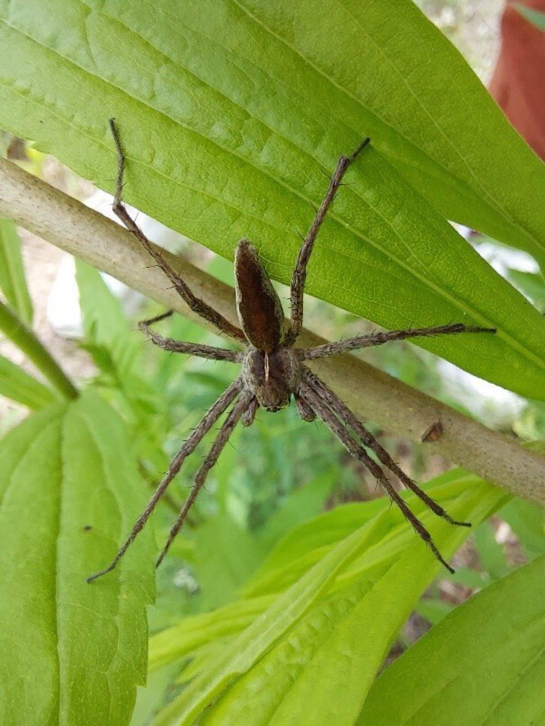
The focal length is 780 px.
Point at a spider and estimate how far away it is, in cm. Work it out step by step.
Position in the image: (272, 366)
Opposite edges: (113, 119), (450, 569)
Span in the image = √((450 − 113)² + (569 − 119)²) = 562 px
Physical span ≈ 4.3 cm
Distance = focal length × physical span / span in the image = 780 × 4.3 / 562 = 6.0 cm
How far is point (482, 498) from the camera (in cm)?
4.9
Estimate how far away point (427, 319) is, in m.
0.046
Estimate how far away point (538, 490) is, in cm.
4.7
